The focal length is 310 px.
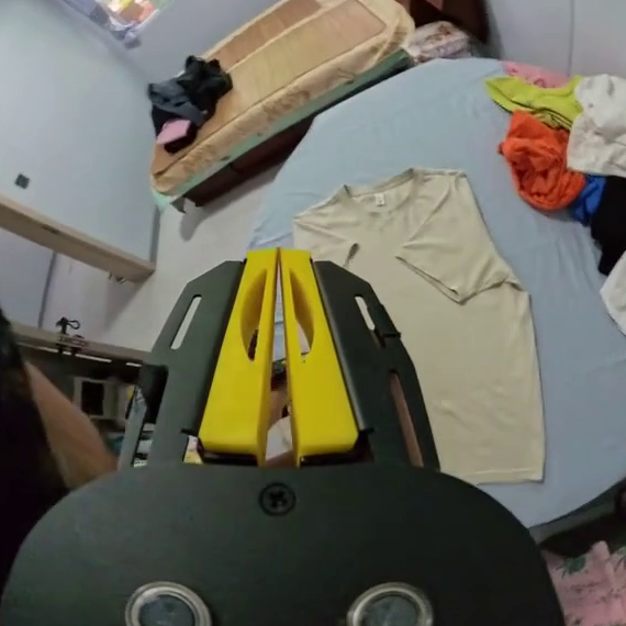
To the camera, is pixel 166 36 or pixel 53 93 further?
pixel 166 36

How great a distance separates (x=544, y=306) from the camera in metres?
0.701

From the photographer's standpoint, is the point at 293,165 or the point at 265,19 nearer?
the point at 293,165

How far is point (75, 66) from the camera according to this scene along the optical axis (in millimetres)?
2066

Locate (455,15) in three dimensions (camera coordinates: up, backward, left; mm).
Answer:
(1640, -1105, -883)

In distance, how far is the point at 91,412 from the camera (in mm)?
1763

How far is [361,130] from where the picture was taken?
3.506 ft

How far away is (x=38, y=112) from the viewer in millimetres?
1792

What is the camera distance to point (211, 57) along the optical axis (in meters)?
2.516

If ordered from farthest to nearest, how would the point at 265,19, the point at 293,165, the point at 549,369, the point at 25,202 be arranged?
the point at 265,19
the point at 25,202
the point at 293,165
the point at 549,369

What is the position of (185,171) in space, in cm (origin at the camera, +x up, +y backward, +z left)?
(117.7, -224.8, 108.2)

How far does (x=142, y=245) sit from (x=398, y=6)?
10.463ft

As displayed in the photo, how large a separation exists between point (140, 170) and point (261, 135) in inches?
71.86

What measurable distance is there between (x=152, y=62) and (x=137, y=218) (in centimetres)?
248.0

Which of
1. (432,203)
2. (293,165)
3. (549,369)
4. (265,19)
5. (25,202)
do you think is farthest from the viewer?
(265,19)

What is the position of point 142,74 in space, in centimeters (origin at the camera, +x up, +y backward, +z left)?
(325.5, -295.2, 235.3)

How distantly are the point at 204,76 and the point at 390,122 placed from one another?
219.0cm

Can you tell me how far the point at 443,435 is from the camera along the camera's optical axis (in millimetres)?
757

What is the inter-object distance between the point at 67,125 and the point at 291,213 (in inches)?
118.75

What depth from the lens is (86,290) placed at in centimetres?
326.2

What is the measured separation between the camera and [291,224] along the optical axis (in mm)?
1118

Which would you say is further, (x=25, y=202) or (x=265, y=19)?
(x=265, y=19)

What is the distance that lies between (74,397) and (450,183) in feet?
7.953
